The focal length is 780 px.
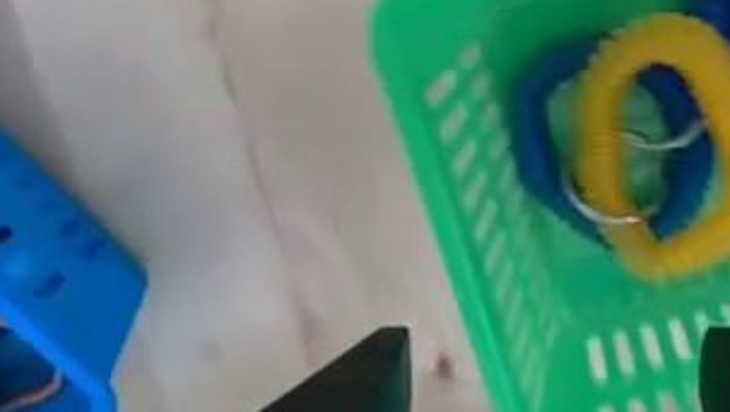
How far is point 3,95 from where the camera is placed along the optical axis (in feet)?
0.692

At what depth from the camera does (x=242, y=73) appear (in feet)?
0.650

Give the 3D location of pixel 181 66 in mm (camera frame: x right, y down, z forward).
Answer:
(-43, -34, 200)

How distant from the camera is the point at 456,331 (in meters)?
0.215

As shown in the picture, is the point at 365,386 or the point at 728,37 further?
the point at 728,37

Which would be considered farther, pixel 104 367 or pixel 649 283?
pixel 649 283

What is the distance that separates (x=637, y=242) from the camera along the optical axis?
175mm

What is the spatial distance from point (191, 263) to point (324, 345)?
0.042 metres

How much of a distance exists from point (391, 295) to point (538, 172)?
55mm

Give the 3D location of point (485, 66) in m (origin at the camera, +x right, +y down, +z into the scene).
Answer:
(0.029, -0.033, 0.185)

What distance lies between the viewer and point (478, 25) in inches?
7.18

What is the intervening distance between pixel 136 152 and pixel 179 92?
2.1 cm

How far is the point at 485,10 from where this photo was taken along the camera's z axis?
18.1cm

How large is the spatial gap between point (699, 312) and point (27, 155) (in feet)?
0.585

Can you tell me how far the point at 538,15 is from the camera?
180 mm

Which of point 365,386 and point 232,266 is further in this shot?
point 232,266

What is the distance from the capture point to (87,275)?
0.652 feet
